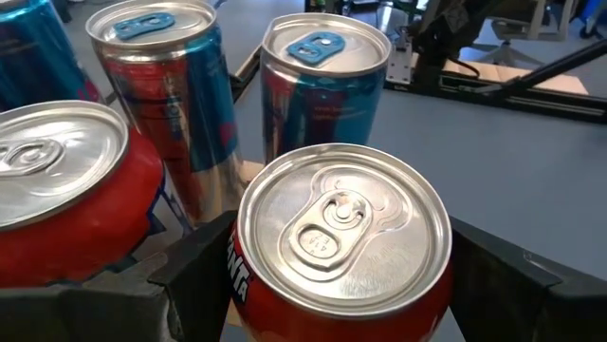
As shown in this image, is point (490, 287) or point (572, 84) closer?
point (490, 287)

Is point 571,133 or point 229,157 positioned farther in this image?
point 571,133

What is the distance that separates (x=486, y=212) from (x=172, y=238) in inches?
18.14

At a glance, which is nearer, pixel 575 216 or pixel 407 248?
pixel 407 248

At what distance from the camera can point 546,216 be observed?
0.447 m

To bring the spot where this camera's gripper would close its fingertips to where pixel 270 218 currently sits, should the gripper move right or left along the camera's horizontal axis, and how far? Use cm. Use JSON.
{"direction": "left", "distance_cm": 2.0}

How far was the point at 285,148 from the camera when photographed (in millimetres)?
135

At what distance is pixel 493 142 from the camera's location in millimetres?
557

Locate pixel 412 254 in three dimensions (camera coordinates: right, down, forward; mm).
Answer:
(26, 20, 77)

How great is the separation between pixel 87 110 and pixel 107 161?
0.027 metres

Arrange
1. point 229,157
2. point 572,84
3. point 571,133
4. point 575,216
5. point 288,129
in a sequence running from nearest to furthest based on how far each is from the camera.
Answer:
point 288,129
point 229,157
point 575,216
point 571,133
point 572,84

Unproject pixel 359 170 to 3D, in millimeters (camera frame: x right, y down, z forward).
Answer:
(16, -1, 94)

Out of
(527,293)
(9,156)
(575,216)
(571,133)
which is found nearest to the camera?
(527,293)

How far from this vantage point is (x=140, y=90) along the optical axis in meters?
0.126

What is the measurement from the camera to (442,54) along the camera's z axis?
591mm

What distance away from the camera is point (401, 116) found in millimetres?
602

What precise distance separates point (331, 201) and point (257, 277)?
2.8cm

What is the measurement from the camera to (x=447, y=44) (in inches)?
22.33

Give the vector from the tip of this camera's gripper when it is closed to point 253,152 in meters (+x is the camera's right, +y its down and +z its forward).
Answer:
(-0.098, -0.054, 0.402)

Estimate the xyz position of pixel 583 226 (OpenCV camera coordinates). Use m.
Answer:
(0.398, 0.076, 0.435)

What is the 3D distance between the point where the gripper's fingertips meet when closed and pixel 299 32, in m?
0.078

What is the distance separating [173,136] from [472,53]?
826 mm

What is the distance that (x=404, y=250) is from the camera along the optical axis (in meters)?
0.077

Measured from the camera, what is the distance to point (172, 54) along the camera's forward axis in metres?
0.119

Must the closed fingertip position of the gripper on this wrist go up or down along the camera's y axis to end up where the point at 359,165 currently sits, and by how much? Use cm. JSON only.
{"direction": "up", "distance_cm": 2.2}

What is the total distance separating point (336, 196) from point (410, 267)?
26mm

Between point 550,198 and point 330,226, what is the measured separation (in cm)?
53.9
